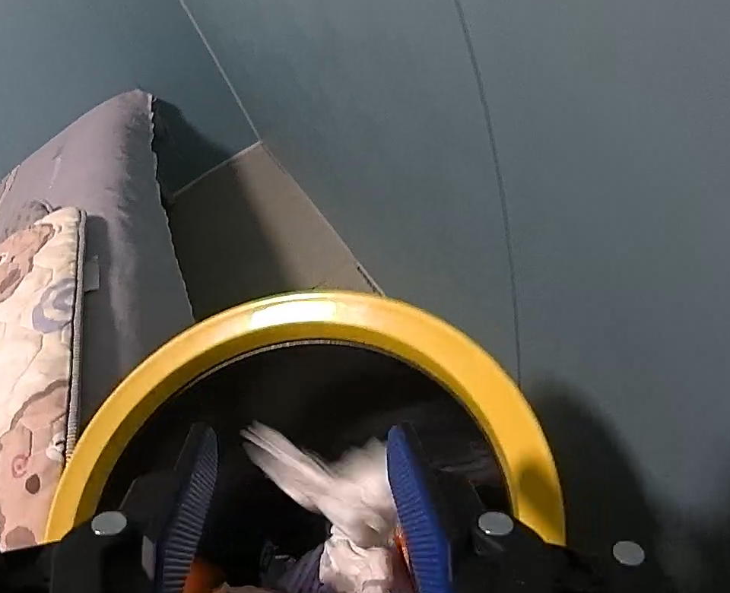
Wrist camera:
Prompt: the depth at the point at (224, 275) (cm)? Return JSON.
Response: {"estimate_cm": 124.0}

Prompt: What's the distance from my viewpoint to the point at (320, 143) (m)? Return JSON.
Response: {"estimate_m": 0.745}

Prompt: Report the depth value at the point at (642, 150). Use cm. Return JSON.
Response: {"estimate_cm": 15.2}

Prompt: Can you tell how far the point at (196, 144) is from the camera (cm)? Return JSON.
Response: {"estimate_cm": 159.6}

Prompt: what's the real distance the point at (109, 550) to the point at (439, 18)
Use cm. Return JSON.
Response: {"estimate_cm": 27.0}

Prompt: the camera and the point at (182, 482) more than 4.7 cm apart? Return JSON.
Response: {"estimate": true}

